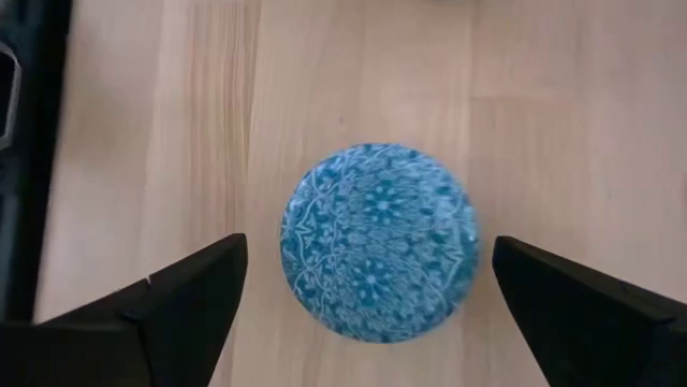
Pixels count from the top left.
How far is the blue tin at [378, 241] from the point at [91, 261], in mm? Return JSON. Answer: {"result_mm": 133}
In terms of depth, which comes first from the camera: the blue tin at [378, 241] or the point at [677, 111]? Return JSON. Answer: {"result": "blue tin at [378, 241]"}
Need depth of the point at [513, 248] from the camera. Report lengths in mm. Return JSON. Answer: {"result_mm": 97}
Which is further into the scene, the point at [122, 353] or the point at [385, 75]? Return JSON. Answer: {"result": "point at [385, 75]"}
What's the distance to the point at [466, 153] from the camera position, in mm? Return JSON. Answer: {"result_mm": 143}
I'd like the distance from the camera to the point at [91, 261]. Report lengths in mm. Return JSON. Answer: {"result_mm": 153}
